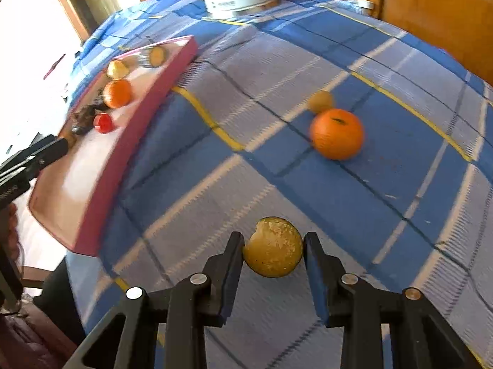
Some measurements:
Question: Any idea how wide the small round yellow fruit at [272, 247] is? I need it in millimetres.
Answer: 30 mm

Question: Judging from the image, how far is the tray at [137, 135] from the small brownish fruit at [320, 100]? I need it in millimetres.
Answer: 182 mm

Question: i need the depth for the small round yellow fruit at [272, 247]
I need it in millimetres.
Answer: 108 mm

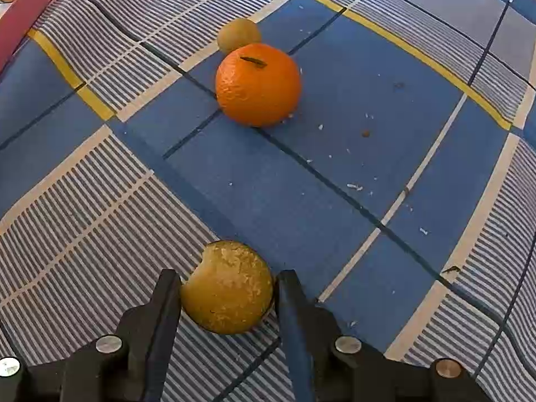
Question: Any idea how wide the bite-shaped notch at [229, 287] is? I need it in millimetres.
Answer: 29 mm

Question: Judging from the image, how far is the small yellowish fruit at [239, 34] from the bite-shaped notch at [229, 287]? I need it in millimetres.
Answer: 130 mm

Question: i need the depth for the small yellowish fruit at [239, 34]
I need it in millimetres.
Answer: 170 mm

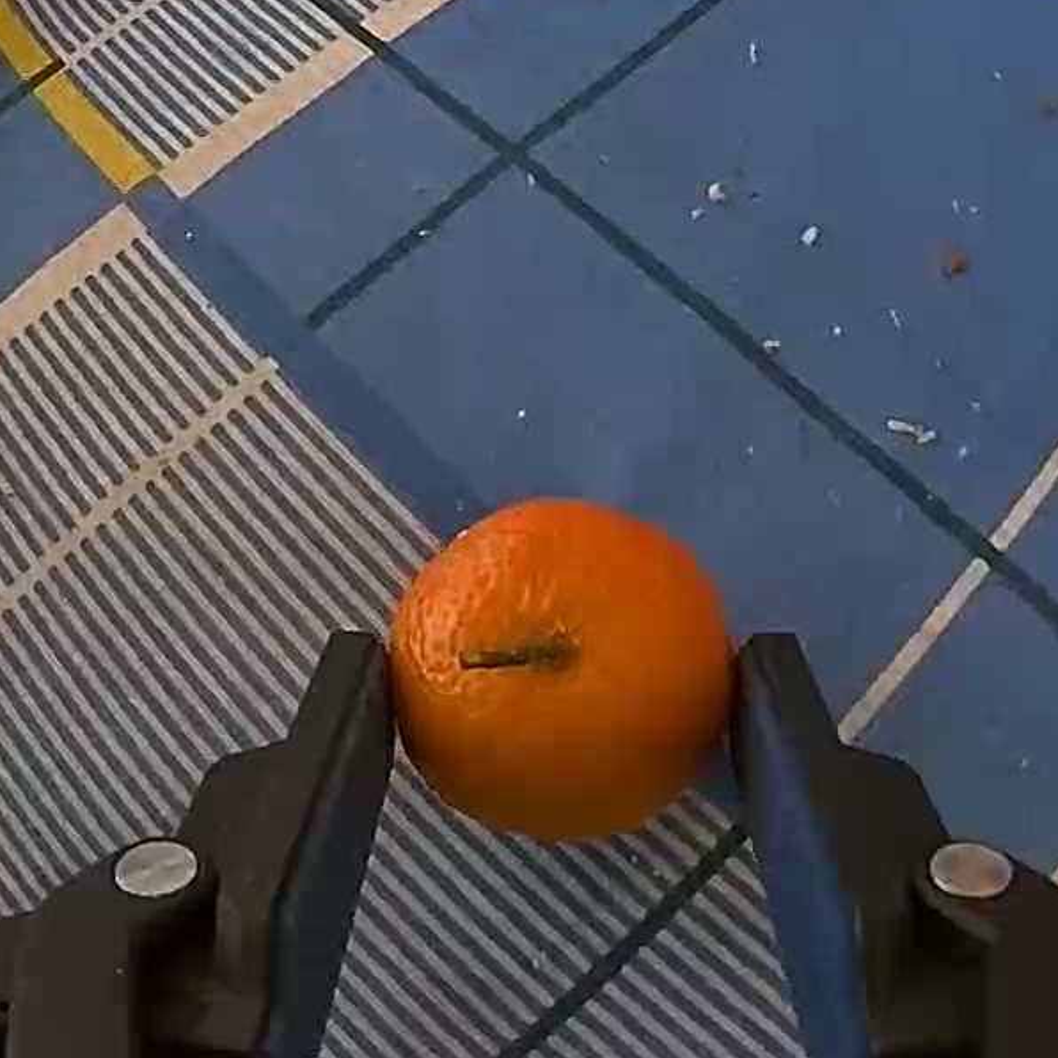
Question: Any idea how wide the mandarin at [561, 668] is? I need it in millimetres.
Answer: 36 mm

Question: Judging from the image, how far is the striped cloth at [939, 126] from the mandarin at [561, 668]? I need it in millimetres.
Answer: 120 mm

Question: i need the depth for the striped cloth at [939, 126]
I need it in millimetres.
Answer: 177 mm

